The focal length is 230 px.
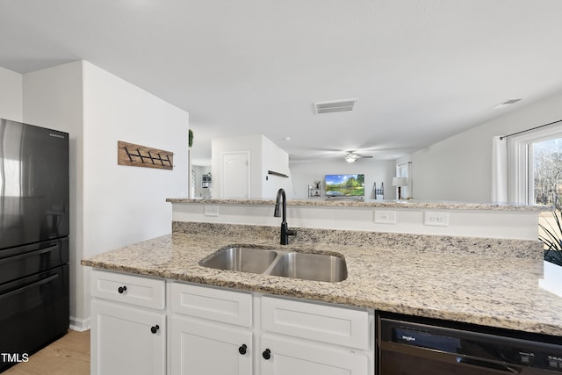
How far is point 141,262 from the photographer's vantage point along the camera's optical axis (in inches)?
44.2

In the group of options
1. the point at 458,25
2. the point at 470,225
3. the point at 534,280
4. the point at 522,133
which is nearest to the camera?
the point at 534,280

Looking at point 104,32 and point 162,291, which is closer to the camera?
point 162,291

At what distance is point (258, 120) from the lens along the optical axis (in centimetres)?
373

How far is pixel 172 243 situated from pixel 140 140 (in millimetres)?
1620

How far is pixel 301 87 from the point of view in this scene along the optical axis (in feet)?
8.27

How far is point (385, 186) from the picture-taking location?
8.73m

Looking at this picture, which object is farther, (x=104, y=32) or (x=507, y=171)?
(x=507, y=171)

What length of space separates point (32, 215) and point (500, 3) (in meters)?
3.36

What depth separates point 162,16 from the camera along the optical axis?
149cm

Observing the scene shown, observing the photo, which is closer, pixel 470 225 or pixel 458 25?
pixel 470 225

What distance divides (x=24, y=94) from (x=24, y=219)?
145 cm

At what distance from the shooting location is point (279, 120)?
374 cm

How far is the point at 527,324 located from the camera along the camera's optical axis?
63cm

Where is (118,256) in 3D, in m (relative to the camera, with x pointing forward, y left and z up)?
(1.21, 0.85, -0.36)

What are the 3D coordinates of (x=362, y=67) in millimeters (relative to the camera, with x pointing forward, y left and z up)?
(2107, -740, 1097)

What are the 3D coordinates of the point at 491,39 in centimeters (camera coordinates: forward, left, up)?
(168, -153, 107)

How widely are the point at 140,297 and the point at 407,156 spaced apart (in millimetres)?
7984

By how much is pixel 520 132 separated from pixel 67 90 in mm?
5204

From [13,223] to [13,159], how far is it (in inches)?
16.9

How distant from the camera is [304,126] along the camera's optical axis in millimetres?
4125

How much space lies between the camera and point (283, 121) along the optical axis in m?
3.79

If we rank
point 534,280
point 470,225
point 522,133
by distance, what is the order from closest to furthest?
point 534,280 < point 470,225 < point 522,133
